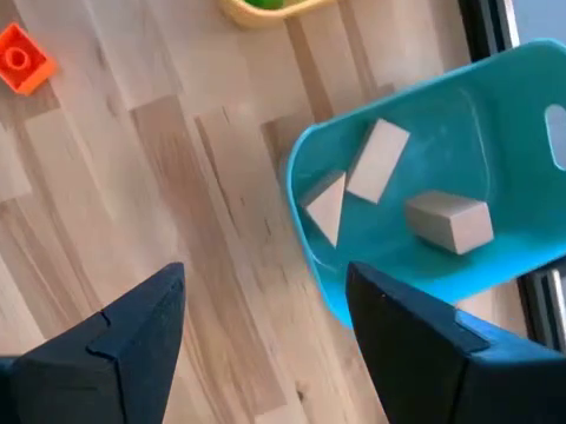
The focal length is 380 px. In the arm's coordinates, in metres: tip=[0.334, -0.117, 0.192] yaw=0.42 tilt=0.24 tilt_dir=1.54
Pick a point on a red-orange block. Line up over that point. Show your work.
Red-orange block: at (12, 54)
Going straight down, the gripper lands at: (220, 201)
Error right in the picture ≈ -0.141 m
Error up in the picture ≈ 0.102 m
Picture right, in the arm's axes = (cos(yaw), sin(yaw)) = (cos(0.42), sin(0.42)) = (0.913, 0.408)
Picture up, in the arm's axes = (-sin(yaw), cos(yaw)) = (-0.408, 0.913)
Move = error right × picture right + error up × picture up = -0.141 × (0.913, 0.408) + 0.102 × (-0.408, 0.913) = (-0.170, 0.036) m
Target = tip + move = (0.334, -0.117) + (-0.170, 0.036) = (0.164, -0.081) m
Distance to move = √((-0.170)² + 0.036²) = 0.174 m
Lined up already (within 0.02 m)? 0.174 ≥ 0.02, so no
